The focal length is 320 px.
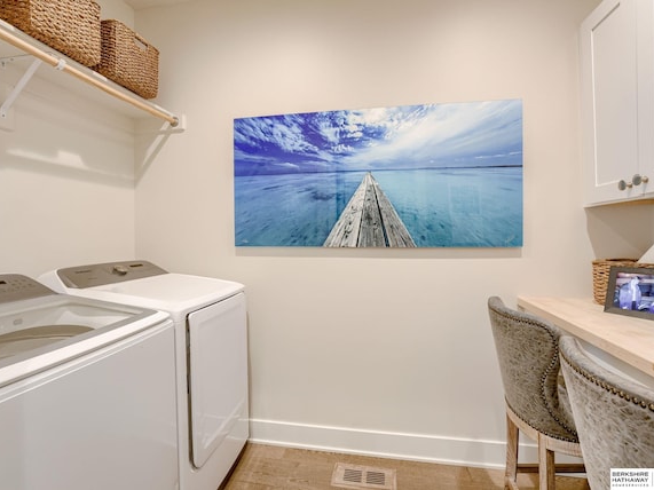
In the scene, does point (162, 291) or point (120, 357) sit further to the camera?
point (162, 291)

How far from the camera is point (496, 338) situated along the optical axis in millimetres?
1244

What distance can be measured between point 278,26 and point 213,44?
418mm

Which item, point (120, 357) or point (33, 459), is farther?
point (120, 357)

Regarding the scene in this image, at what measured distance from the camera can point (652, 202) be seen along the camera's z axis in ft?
5.09

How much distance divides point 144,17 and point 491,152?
2258mm

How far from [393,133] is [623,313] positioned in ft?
4.32

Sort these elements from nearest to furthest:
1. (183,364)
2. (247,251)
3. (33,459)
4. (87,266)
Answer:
(33,459)
(183,364)
(87,266)
(247,251)

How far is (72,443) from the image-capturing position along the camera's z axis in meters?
0.79

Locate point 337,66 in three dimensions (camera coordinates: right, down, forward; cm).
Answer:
(6, -101, 183)

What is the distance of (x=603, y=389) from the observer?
2.07 ft

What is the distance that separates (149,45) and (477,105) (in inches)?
72.5

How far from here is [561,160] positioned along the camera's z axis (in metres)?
1.66

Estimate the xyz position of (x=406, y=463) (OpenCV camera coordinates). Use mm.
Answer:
(431, 1189, 1748)

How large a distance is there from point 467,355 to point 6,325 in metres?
1.96

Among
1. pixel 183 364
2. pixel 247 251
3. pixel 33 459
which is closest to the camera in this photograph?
pixel 33 459

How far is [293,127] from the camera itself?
6.05ft

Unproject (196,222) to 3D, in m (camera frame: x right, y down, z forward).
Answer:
(-0.81, -0.14, 1.99)

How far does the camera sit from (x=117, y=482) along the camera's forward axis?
91 cm

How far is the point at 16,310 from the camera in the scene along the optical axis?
110 cm

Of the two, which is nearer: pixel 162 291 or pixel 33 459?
pixel 33 459

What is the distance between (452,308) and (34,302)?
1.86m

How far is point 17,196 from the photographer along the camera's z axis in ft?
4.66
